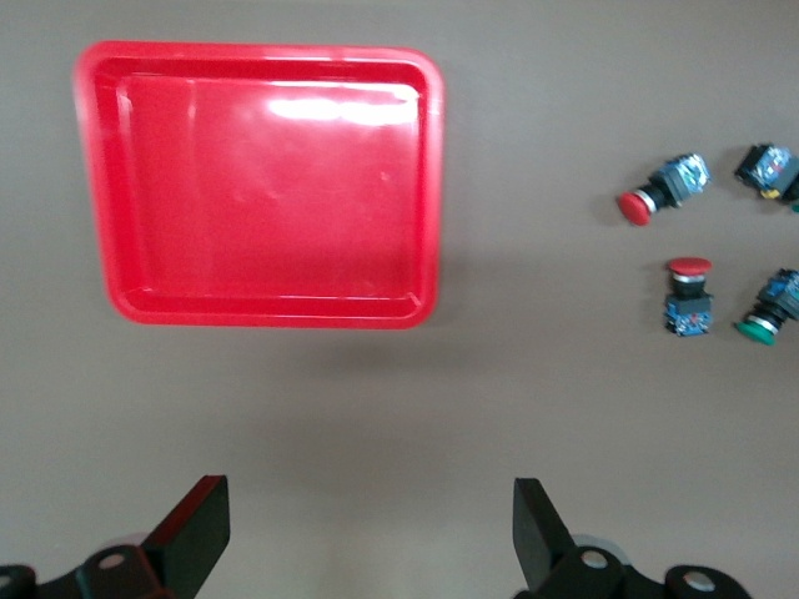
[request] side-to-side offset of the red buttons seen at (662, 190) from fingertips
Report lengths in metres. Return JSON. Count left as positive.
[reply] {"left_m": -0.263}
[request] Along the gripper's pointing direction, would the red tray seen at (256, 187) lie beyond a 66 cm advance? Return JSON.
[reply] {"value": false}
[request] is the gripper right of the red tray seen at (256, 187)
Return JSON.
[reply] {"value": true}
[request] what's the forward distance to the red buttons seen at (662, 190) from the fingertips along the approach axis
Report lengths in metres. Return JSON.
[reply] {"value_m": 0.319}
